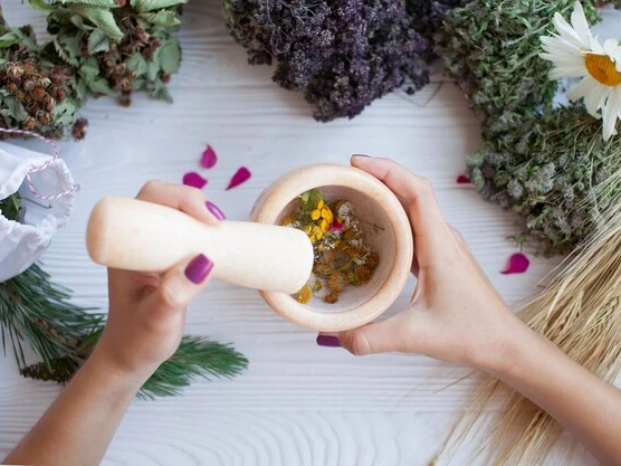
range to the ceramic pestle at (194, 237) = 683 millimeters
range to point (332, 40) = 845 millimeters
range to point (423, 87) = 921 millimeters
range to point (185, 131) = 918 millimeters
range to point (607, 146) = 858 millimeters
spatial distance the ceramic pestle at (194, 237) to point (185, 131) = 254 millimeters
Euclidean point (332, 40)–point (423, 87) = 111 millimeters
